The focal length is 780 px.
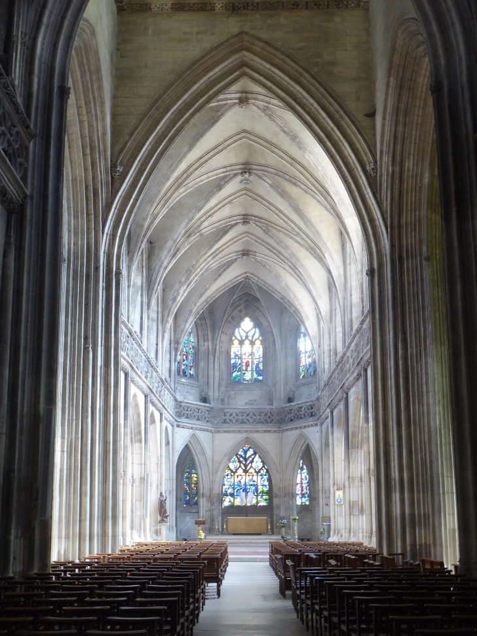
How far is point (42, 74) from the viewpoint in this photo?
11.7m

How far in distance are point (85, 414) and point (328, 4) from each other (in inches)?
460

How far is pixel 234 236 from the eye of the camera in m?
31.3

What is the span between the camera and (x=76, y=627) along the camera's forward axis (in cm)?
606

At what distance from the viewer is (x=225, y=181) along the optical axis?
26437 millimetres

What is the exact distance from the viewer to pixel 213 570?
15063 millimetres

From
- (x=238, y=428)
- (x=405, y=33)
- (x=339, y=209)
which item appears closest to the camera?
(x=405, y=33)

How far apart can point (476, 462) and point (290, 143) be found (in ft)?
47.4

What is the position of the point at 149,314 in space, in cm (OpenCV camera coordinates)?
(-316, -12, 2767)

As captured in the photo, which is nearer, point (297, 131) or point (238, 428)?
point (297, 131)

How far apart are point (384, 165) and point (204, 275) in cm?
1619

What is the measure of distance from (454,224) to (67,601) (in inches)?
297

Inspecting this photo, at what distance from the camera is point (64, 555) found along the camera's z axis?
54.4 feet

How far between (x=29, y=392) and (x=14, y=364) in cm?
54

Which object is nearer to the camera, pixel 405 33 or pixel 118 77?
pixel 405 33

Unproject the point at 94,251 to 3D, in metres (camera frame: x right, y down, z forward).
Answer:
(-3.48, -1.59, 18.70)

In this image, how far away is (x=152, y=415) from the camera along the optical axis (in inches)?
1168

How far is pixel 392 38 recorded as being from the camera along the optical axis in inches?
655

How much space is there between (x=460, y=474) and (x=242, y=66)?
1216 cm

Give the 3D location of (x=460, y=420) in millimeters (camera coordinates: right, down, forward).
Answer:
(3078, 1418, 10781)

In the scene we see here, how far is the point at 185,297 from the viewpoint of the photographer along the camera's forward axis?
114 ft

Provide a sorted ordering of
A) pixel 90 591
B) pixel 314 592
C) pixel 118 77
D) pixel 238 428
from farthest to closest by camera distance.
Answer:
pixel 238 428, pixel 118 77, pixel 314 592, pixel 90 591

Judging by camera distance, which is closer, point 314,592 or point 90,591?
point 90,591
